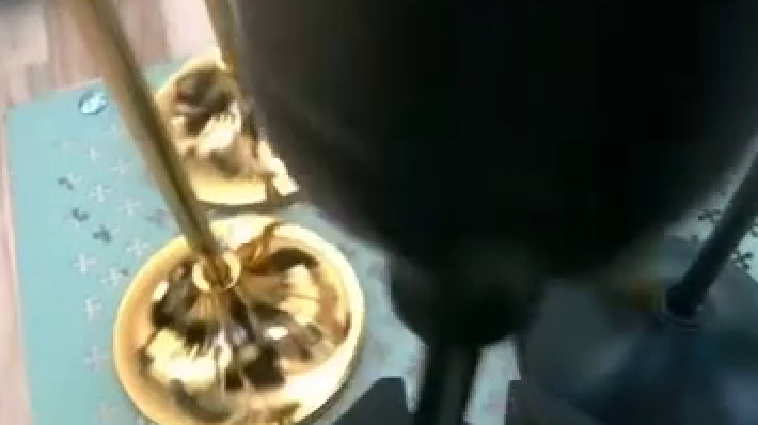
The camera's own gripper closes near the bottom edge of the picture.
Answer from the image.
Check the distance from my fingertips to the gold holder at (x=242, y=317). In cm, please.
The fingertips are 7.9cm from the gold holder at (x=242, y=317).
